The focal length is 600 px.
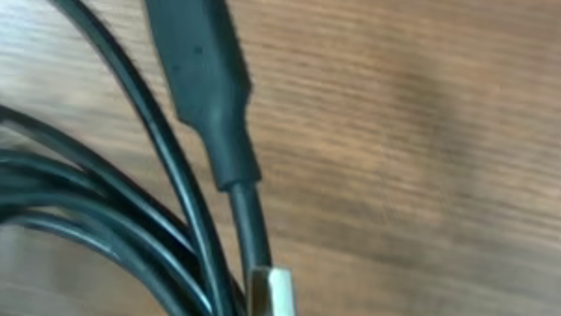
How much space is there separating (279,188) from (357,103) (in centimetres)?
3.2

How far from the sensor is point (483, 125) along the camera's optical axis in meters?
0.167

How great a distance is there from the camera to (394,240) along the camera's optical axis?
17.2cm

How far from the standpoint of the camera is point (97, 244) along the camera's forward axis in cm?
16.0

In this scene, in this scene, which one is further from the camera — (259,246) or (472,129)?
(472,129)

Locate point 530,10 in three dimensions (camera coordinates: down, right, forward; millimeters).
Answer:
(-39, 65, 163)

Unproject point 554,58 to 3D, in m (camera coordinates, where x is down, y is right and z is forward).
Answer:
(-0.026, 0.072, 0.164)

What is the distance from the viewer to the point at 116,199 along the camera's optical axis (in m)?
0.157

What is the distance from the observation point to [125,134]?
0.173m

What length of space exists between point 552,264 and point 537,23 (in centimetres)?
6.6

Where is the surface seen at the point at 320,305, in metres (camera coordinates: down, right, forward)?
(0.044, 0.012, 0.176)

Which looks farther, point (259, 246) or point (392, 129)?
point (392, 129)

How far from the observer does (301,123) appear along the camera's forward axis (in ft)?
0.558

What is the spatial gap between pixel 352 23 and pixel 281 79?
0.079 feet

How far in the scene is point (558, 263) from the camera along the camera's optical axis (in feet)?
0.559

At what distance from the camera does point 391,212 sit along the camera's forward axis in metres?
0.172

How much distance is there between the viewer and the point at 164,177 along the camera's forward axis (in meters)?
0.174

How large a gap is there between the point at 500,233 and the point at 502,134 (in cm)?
2.8

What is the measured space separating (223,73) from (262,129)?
84 mm

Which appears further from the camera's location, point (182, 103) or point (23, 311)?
point (23, 311)
